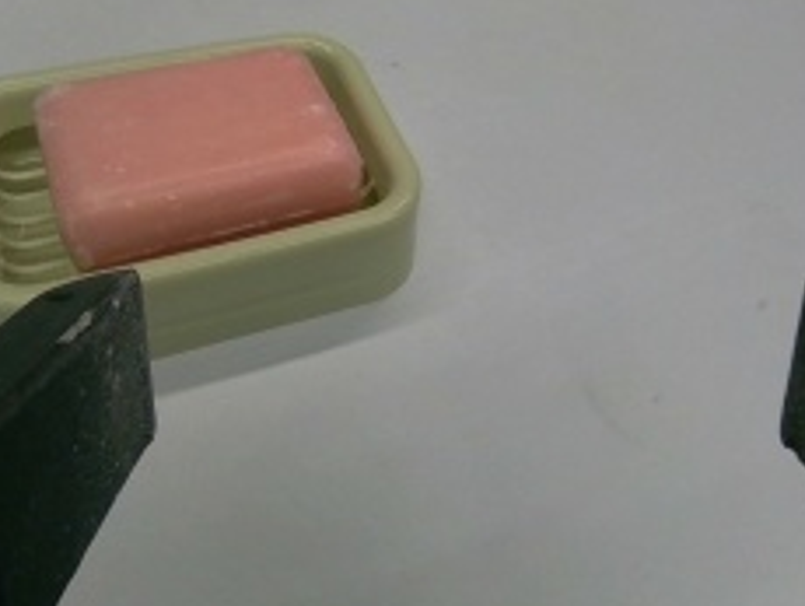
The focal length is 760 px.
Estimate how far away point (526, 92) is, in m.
0.29
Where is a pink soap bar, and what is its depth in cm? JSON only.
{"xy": [197, 152], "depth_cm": 19.1}
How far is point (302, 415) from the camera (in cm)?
20.0
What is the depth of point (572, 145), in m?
0.27
